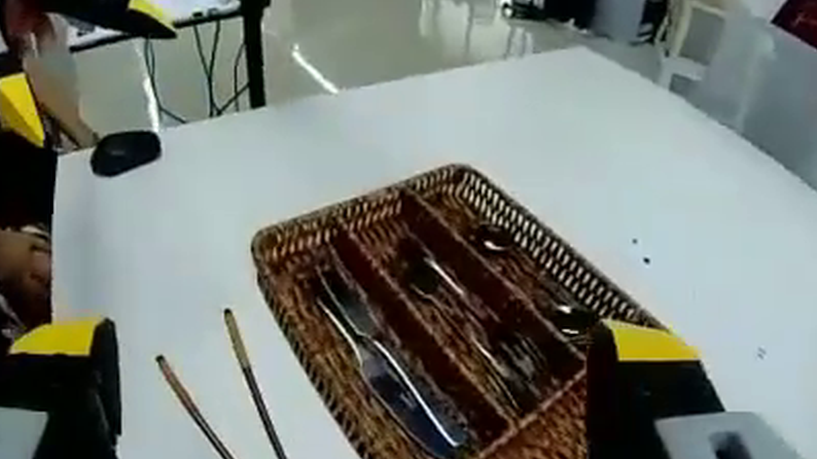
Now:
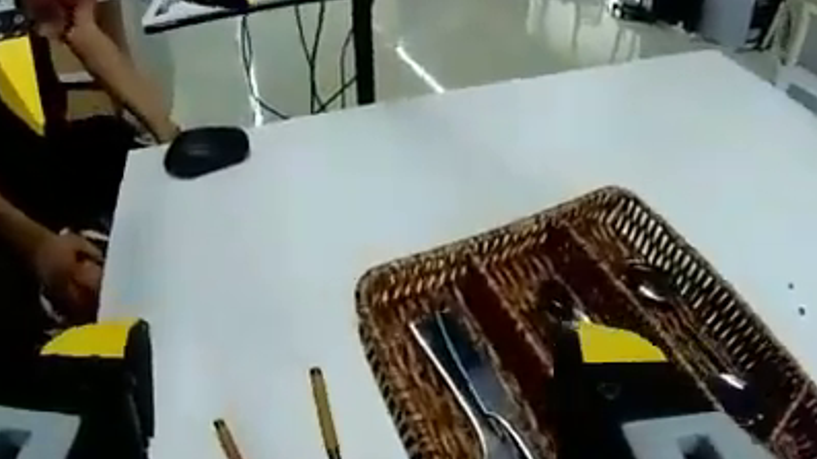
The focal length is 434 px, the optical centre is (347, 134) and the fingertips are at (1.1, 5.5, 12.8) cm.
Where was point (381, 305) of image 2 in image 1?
[273, 260]
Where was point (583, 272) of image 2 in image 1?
[431, 231]
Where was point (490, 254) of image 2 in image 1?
[355, 218]
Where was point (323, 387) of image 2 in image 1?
[234, 323]
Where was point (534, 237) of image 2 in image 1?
[390, 205]
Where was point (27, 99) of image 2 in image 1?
[33, 125]
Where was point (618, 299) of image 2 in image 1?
[460, 249]
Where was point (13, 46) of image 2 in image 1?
[14, 81]
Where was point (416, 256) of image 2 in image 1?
[295, 219]
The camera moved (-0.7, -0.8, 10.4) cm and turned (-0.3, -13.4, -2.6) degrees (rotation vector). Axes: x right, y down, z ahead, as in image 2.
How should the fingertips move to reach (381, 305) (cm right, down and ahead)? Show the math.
Match in image 1: (273, 260)
Lens distortion: too large to triangulate
Depth by eye ≈ 29.9 cm
Right of the camera ≈ 2.5 cm
Down from the camera ≈ 12.5 cm
Offset = (right, down, depth) - fingertips = (2.5, 12.5, 29.9) - (1.1, 5.5, 12.8) = (1.4, 7.0, 17.1) cm
Is that point where the fingertips would close? no
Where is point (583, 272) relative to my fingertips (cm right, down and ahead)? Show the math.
Match in image 1: (431, 231)
Lens distortion: too large to triangulate
Depth by eye ≈ 28.3 cm
Right of the camera ≈ 17.9 cm
Down from the camera ≈ 10.5 cm
Offset = (right, down, depth) - fingertips = (17.9, 10.5, 28.3) - (1.1, 5.5, 12.8) = (16.8, 5.0, 15.5) cm
Is that point where the fingertips would close? no
